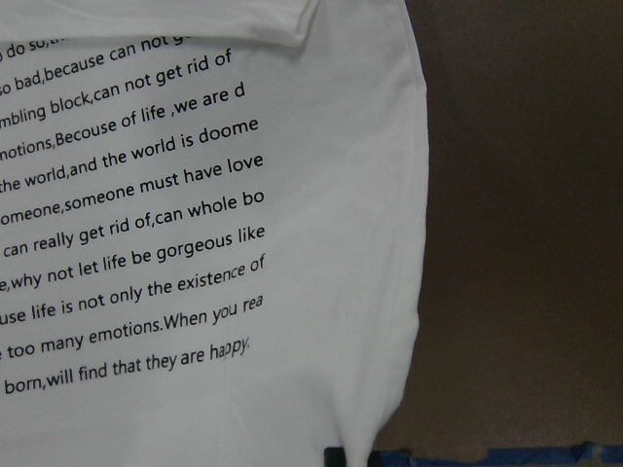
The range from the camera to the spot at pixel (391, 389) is 19.4 centimeters.
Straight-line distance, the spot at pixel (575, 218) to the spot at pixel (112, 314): 27.6 centimeters.
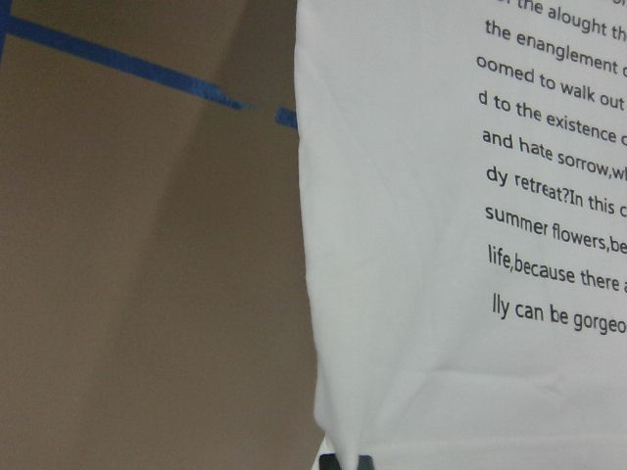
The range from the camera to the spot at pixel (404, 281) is 19.8 centimeters.
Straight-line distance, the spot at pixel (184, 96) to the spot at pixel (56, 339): 16.7 centimeters.
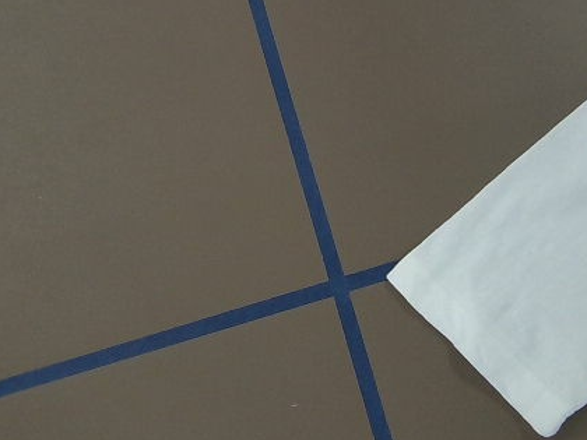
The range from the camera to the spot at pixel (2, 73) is 46.3 centimeters.
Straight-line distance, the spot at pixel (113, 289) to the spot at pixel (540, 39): 31.8 centimeters.
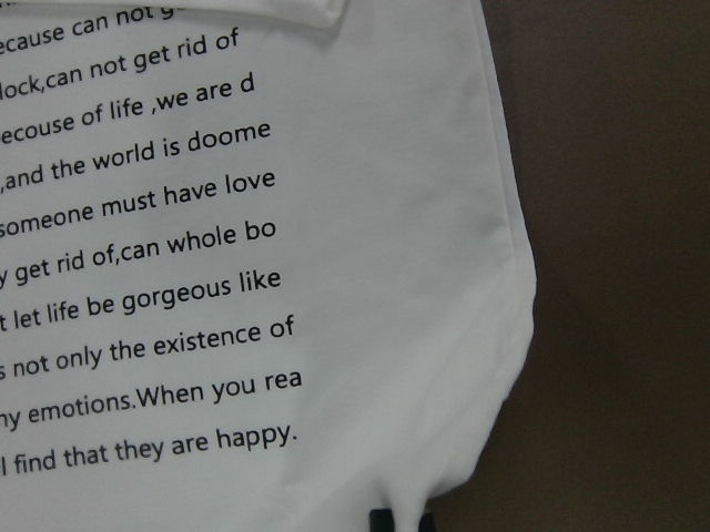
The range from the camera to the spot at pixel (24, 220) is 24.2 centimeters.
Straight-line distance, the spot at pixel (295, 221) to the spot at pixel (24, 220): 13.2 centimeters.
